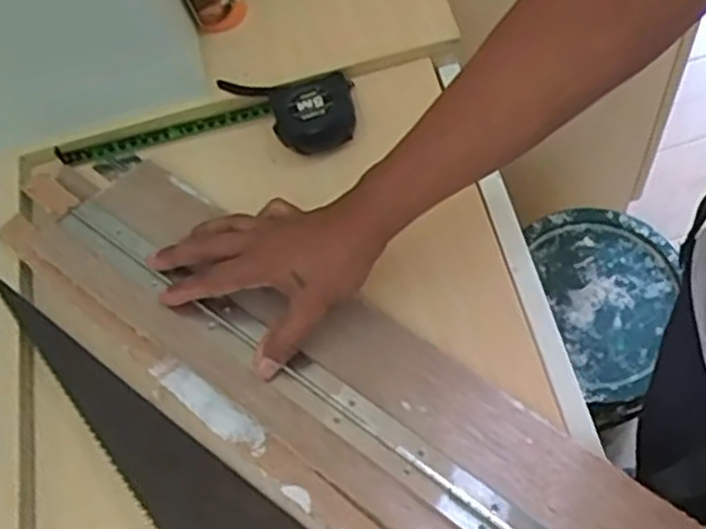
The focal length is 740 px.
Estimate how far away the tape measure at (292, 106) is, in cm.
66.6
